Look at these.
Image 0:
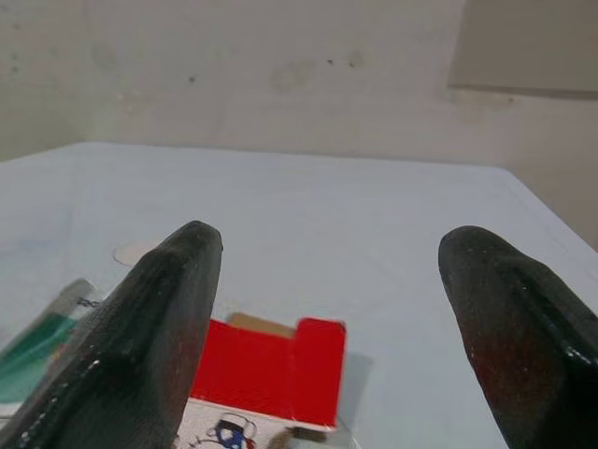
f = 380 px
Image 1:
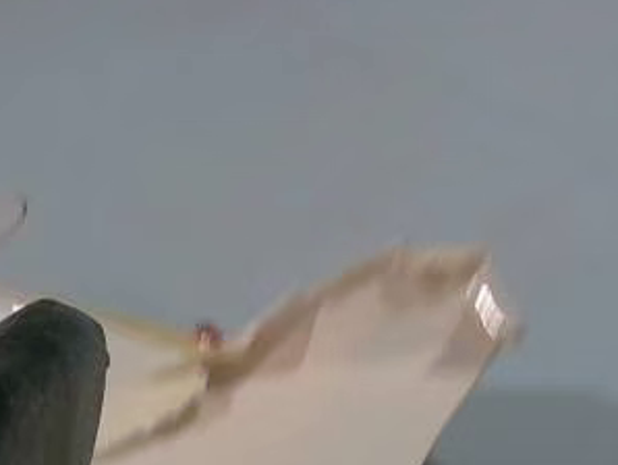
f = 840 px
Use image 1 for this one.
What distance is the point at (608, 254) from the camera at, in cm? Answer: 21.7
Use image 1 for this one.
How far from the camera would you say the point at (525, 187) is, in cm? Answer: 25.2
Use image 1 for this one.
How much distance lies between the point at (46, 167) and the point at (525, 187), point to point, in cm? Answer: 19.3
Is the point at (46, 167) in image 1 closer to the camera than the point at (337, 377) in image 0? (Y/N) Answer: N
